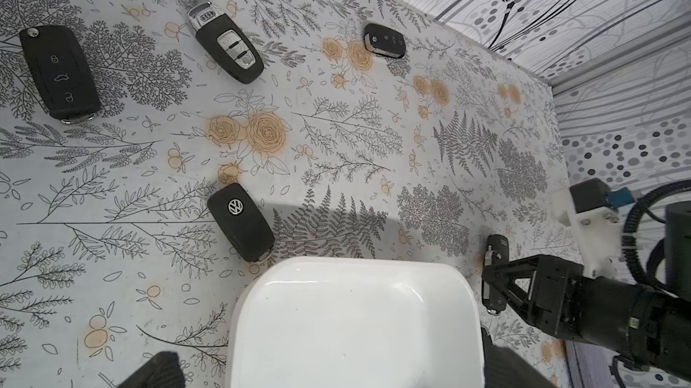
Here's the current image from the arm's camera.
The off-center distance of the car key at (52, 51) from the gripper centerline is 19.9 centimeters left.
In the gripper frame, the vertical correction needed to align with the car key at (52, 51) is 6.5 centimeters up.
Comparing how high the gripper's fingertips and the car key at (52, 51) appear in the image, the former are lower.
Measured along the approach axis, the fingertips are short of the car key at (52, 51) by 18.2 centimeters.
